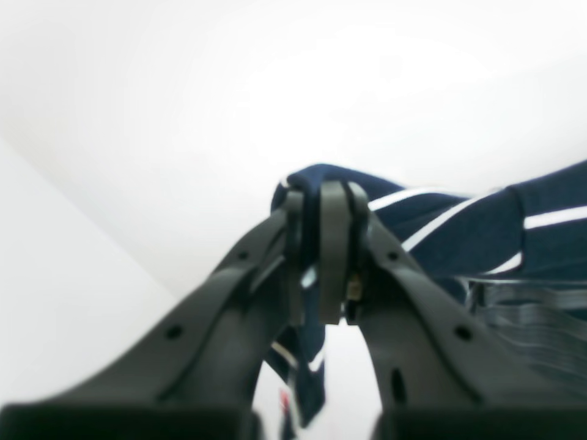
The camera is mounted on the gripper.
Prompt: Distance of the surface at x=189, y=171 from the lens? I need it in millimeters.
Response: 605 mm

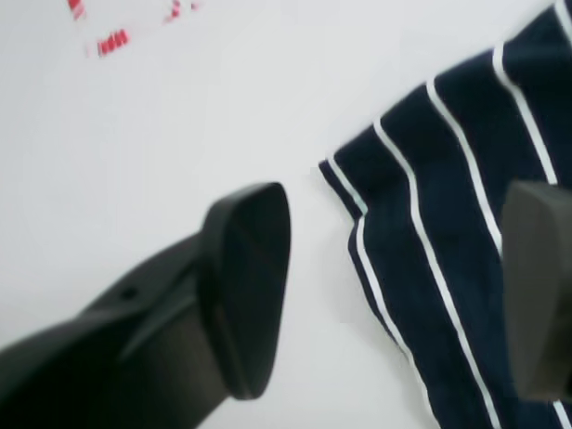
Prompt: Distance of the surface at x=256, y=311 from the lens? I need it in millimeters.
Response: 100 mm

